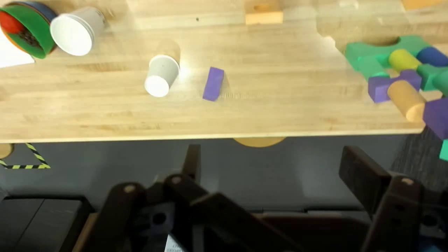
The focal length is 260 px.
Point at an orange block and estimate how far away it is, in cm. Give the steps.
Pixel: (263, 9)
Edges: (245, 13), (282, 11)
Size in pixels = √((282 − 245)² + (13 − 11)²) = 37 px
Actual size ≈ 7.4 cm
Depth = focal length × actual size ÷ size in pixels = 260 × 7.4 ÷ 37 = 52.0 cm
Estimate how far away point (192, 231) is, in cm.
9.7
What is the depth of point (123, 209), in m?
0.093
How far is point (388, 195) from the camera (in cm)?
9.7
